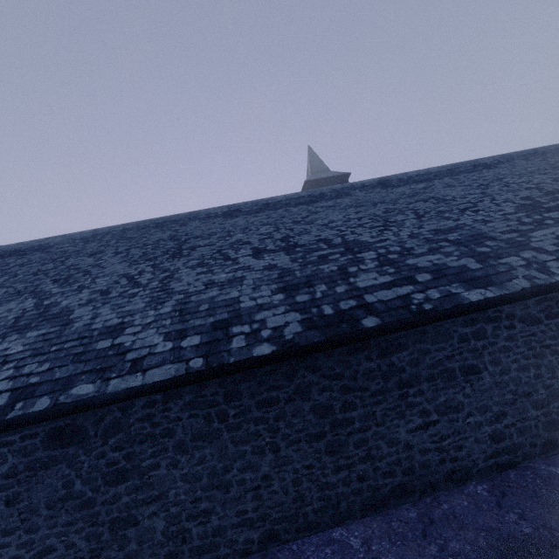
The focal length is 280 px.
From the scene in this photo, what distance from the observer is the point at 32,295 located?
7.50 m

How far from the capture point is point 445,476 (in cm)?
476

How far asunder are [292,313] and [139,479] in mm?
3714

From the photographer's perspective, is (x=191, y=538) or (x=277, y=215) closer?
(x=191, y=538)

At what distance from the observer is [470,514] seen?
412cm

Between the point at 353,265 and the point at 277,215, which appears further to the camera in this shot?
the point at 277,215

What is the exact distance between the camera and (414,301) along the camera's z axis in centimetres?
547

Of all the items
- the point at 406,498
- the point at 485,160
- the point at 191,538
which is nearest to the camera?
the point at 191,538

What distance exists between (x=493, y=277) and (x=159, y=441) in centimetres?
707

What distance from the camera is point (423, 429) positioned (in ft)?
16.0

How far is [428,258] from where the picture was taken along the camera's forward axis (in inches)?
266

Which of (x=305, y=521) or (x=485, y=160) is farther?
(x=485, y=160)

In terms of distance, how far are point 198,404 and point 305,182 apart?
2297cm

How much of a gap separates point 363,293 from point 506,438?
11.5 feet

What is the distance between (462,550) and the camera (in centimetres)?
326

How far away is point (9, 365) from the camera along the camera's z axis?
211 inches

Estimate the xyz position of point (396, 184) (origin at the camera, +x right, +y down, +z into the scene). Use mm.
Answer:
(5309, -4315, 12727)

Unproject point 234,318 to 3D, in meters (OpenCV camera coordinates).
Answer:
(-0.92, 0.80, 5.72)

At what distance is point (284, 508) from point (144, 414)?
8.97 feet

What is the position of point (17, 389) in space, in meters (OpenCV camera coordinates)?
(-4.51, 1.90, 4.82)

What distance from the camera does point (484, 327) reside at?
5.33m

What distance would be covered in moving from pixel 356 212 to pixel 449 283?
5.16 m

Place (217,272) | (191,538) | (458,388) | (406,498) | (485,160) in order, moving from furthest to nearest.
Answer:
(485,160) → (217,272) → (458,388) → (406,498) → (191,538)
